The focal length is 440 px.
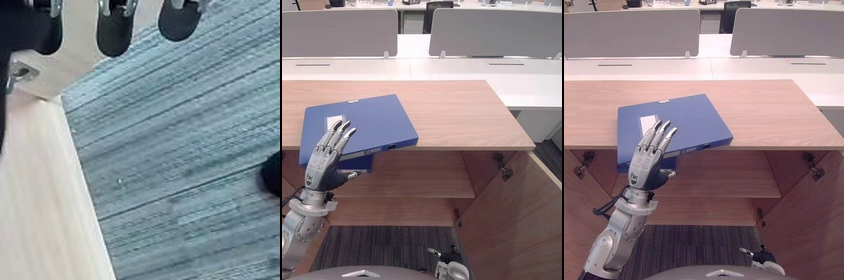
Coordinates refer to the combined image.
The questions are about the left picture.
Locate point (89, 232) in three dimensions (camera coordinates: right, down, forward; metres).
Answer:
(-0.077, 0.142, 0.661)

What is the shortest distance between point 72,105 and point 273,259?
1.198 ft

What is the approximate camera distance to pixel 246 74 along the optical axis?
2.064 feet

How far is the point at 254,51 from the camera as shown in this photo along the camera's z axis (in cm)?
62.9

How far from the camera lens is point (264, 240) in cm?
60.2

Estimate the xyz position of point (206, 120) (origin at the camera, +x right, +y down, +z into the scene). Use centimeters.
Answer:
(8.9, -2.6, 64.0)

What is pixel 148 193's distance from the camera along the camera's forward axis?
0.657 meters

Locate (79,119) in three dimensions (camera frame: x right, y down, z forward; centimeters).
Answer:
(-9.9, -3.3, 70.4)

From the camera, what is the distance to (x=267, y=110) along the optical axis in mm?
617

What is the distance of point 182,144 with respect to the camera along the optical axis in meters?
0.648

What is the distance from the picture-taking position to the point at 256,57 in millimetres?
627

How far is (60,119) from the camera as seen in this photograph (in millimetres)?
703

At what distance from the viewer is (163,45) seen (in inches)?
26.38

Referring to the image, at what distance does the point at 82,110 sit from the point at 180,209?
0.219 m

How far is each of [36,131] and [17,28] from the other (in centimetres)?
61.7
